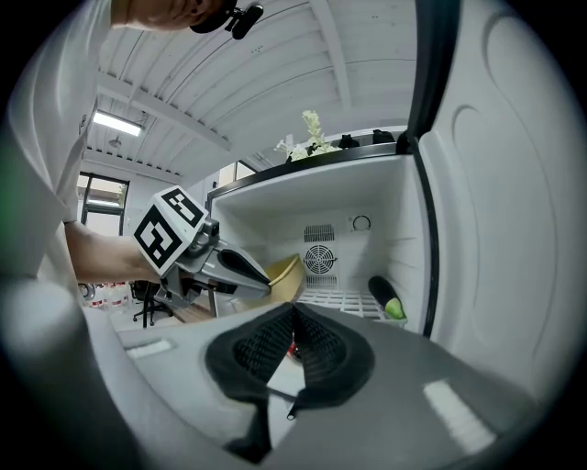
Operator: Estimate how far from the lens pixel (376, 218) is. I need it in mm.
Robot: Pixel (376, 218) sits about 330 millimeters away.
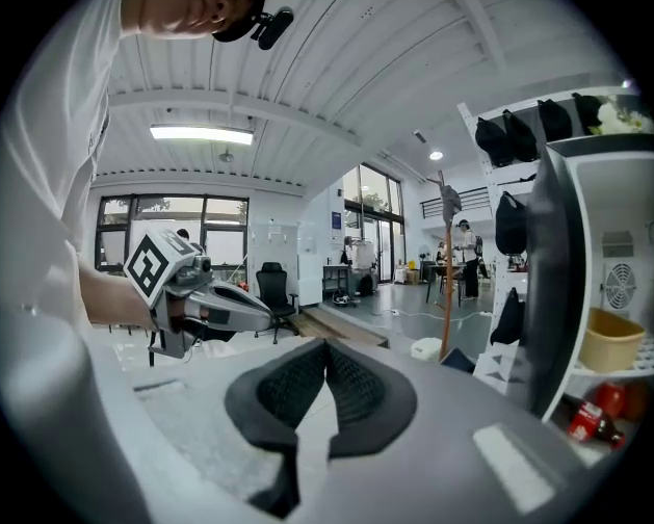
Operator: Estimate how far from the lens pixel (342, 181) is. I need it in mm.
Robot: Pixel (342, 181) sits about 3836 millimeters away.
